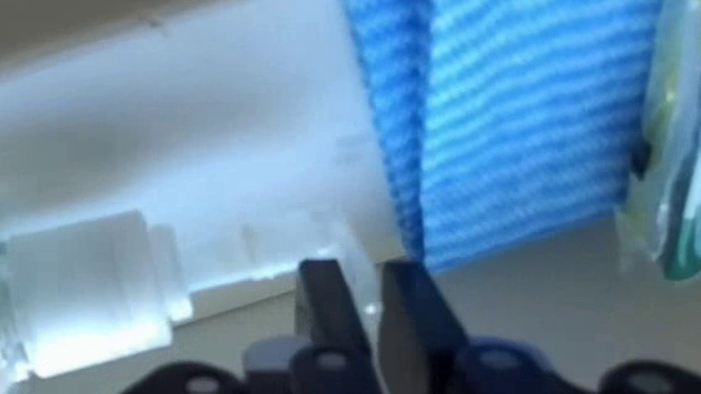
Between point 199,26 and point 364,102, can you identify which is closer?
point 199,26

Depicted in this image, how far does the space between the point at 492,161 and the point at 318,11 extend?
5.3 cm

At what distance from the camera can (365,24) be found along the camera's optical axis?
15.5 cm

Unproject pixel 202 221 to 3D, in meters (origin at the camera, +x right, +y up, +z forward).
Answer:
(-0.032, -0.005, 0.195)

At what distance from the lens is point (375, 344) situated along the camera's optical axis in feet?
0.574

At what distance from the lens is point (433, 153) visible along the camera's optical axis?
0.181m

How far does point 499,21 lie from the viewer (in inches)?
6.18

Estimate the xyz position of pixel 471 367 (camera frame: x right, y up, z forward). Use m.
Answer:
(0.016, -0.024, 0.131)

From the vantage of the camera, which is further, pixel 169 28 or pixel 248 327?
pixel 248 327

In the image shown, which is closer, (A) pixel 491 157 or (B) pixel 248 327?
(A) pixel 491 157

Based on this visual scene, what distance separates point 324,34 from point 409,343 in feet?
0.179

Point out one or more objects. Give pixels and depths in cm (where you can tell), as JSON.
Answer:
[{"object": "blue cloth", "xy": [521, 49], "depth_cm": 16.4}, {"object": "white window seal", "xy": [148, 101]}]

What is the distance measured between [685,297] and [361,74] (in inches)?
3.74

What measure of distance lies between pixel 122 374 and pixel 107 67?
0.325 ft

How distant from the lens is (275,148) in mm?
182

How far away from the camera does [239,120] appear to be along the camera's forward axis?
17.2 centimetres

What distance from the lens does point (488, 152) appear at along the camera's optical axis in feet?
0.611

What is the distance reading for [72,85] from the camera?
15.1 cm
